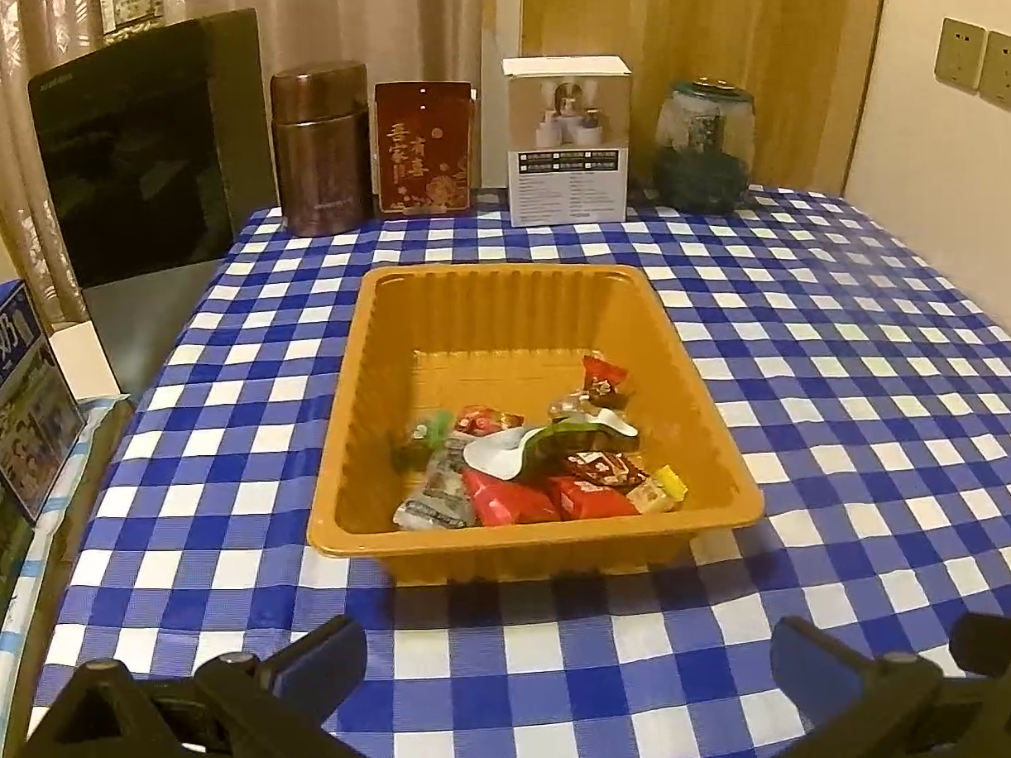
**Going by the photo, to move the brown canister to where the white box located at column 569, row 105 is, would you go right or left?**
right

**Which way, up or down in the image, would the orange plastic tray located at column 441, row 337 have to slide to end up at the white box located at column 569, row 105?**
up

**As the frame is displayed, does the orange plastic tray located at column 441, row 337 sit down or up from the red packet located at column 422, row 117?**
down

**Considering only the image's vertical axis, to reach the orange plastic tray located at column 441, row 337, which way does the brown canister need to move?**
down

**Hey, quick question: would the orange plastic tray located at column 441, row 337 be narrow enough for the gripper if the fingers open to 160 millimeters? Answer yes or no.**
no

